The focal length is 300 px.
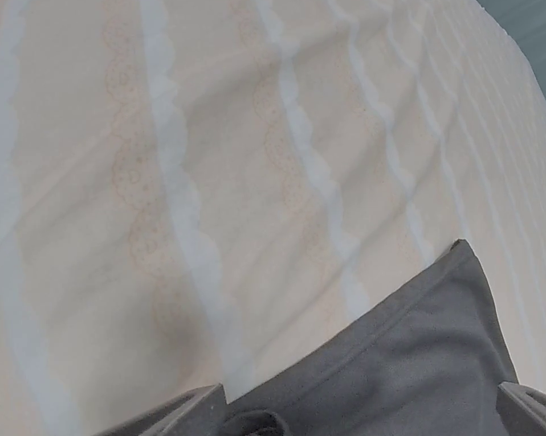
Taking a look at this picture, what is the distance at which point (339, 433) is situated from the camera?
12.5cm

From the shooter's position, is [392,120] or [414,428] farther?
[392,120]

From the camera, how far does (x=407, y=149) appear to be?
0.216 m

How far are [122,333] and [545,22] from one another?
1.946 meters

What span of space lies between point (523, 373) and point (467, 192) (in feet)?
0.720

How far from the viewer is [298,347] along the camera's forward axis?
0.445 ft

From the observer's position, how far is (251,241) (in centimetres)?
14.3

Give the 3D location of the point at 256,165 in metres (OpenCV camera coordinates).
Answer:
(-0.009, -0.027, 0.156)

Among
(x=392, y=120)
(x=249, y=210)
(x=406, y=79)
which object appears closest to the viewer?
(x=249, y=210)

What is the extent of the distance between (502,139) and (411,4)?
0.771 feet

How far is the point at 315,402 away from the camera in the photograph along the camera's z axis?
0.412ft

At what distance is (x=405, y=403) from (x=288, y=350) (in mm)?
86

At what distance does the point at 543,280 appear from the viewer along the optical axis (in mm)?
300

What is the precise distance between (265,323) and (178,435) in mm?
69

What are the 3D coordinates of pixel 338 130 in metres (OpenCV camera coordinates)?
(0.041, -0.058, 0.189)

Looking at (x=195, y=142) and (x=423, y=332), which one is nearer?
(x=195, y=142)

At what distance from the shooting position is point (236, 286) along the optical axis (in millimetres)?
134

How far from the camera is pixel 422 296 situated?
17.4cm

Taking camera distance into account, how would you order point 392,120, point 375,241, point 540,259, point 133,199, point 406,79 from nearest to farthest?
point 133,199 < point 375,241 < point 392,120 < point 406,79 < point 540,259

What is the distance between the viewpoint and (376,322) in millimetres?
155

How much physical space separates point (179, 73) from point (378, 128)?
0.139 m

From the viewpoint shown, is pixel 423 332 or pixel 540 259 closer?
pixel 423 332

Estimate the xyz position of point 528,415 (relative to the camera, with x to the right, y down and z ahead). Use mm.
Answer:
(64, 53, 48)
